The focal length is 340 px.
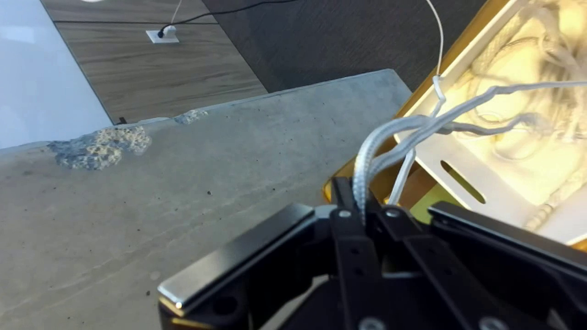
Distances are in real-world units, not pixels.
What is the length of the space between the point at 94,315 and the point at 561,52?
0.78 m

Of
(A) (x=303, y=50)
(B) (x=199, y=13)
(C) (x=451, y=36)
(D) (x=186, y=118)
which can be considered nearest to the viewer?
(D) (x=186, y=118)

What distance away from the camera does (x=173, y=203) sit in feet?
1.87

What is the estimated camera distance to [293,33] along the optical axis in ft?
5.65

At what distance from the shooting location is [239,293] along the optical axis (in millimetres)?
94

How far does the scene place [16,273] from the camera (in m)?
0.42

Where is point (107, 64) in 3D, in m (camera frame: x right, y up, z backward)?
(-0.828, 0.451, -1.502)

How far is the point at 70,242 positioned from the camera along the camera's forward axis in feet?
1.52

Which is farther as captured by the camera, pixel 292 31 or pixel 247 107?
pixel 292 31

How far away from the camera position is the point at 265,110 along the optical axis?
0.83 meters

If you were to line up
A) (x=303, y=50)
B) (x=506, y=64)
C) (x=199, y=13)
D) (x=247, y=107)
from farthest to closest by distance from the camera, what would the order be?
1. (x=199, y=13)
2. (x=303, y=50)
3. (x=247, y=107)
4. (x=506, y=64)

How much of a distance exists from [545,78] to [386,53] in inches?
37.85

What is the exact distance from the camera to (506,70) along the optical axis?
581 millimetres

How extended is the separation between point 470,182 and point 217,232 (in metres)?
0.46

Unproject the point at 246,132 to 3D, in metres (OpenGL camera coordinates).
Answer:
(-0.107, 0.073, -0.754)

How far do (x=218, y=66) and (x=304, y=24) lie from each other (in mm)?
520

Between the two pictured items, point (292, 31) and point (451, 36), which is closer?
point (451, 36)

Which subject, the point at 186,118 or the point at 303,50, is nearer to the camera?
the point at 186,118

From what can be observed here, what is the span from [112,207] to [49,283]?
0.13m

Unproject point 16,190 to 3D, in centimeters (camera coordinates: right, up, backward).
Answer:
(-38.3, -3.5, -46.6)

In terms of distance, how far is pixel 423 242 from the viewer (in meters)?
0.10

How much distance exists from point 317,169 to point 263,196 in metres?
0.18

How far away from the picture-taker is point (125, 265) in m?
0.48
